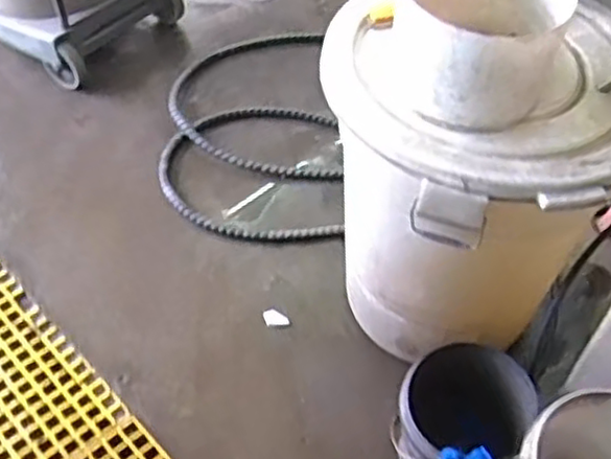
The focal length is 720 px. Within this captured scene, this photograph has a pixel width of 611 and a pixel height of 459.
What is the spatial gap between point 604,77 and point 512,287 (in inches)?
16.90

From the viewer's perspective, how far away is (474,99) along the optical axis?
1059mm

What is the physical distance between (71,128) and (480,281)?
134.0 cm

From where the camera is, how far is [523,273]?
1.365 m

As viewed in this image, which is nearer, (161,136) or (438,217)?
(438,217)

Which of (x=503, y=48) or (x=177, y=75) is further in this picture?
(x=177, y=75)

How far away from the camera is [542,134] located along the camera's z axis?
113.6cm

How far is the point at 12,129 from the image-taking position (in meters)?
2.208

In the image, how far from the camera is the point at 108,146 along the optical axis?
2065mm

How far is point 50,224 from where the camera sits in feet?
6.010

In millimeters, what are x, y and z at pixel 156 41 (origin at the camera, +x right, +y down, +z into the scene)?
(-468, -594, 2344)

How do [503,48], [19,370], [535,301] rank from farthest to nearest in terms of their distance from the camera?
[19,370], [535,301], [503,48]

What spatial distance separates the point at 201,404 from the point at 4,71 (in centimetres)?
135.9

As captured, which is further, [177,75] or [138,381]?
[177,75]

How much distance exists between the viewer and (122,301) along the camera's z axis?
166.5cm

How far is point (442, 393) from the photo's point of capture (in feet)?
4.037

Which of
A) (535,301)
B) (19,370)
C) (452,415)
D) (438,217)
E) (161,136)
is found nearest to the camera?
(438,217)

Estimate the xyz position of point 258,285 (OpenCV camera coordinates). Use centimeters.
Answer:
(-11.0, 13.5, 172.1)

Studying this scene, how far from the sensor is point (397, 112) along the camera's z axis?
1155mm

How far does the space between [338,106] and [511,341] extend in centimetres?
65.4

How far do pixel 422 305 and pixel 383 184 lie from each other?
28.5cm

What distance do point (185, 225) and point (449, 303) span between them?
738mm

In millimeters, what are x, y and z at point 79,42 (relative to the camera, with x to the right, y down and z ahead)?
(-620, -516, 2069)
